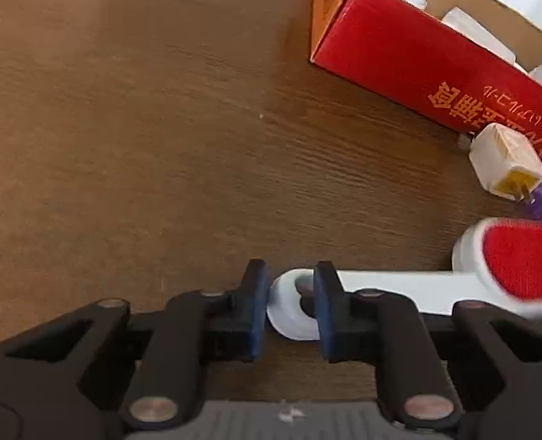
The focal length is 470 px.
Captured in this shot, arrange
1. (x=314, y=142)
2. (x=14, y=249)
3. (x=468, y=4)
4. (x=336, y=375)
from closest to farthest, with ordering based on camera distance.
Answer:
(x=14, y=249) → (x=336, y=375) → (x=314, y=142) → (x=468, y=4)

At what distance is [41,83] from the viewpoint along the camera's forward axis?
0.19 m

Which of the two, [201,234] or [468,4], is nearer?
[201,234]

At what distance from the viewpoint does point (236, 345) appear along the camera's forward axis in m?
0.10

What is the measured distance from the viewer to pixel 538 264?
20.8 centimetres

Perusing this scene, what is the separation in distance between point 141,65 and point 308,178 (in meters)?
0.10

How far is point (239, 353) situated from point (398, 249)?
14.3cm

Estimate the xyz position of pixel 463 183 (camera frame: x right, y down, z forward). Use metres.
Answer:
(0.124, -0.021, 0.287)

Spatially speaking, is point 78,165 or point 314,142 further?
point 314,142

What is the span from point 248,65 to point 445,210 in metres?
0.14

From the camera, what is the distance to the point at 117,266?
15.9 cm

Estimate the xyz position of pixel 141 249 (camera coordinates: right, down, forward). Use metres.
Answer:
(-0.047, 0.012, 0.167)

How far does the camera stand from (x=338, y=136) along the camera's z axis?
0.852 ft

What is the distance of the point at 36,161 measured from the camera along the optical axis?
0.17 m

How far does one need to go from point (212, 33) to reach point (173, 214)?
0.14 m

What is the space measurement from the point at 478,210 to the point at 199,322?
0.772ft

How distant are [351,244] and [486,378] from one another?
5.56 inches

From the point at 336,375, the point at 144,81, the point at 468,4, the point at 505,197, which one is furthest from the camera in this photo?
the point at 468,4

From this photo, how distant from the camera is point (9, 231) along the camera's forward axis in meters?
0.15

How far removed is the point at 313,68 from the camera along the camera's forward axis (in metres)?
0.29

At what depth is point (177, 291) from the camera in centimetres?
16.4

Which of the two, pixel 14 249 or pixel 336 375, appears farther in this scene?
pixel 336 375

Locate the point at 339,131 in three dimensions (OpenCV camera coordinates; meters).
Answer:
(0.039, -0.051, 0.263)
